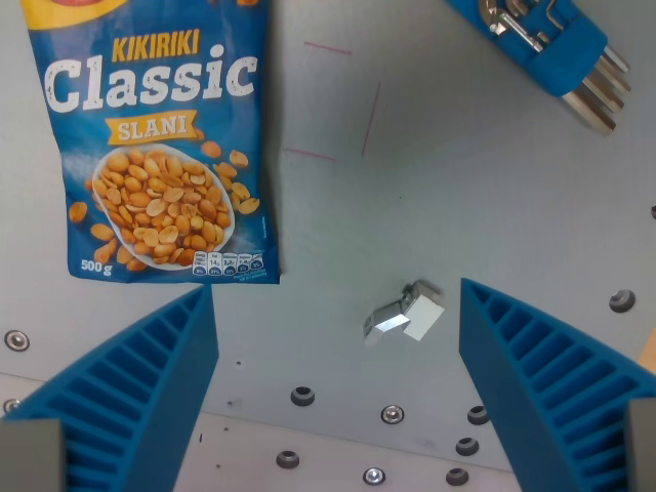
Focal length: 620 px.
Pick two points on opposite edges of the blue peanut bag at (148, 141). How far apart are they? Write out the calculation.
True span ≈ 15.9 cm
Edge pixels: (59, 145), (260, 137)
Span in pixels = √((260 - 59)² + (145 - 137)²) = 201 px
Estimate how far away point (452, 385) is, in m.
0.644
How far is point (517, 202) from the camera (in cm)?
53.8
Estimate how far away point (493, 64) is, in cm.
48.0
